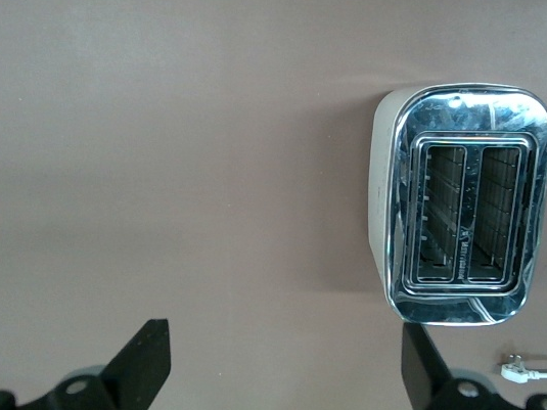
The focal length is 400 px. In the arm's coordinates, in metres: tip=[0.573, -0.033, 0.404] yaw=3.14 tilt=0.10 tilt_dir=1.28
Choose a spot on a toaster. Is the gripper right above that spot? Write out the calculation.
Toaster: pixel (460, 205)
Spot straight below the gripper: (312, 169)
Offset right in the image ≈ 0.148 m
Offset up in the image ≈ -0.006 m
Image right, in the arm's axes = (cos(yaw), sin(yaw)) = (cos(3.14), sin(3.14)) = (-1.000, 0.002)
Image up, in the arm's axes = (-sin(yaw), cos(yaw)) = (-0.002, -1.000)
Move = offset right * image right + offset up * image up = 0.148 * (-1.000, 0.002) + (-0.006) * (-0.002, -1.000) = (-0.148, 0.006) m
Target = tip + move = (0.573, -0.033) + (-0.148, 0.006) = (0.425, -0.027) m
Distance to move = sqrt((-0.148)^2 + 0.006^2) = 0.148 m
Lined up (within 0.02 m)? 0.148 >= 0.02, so no
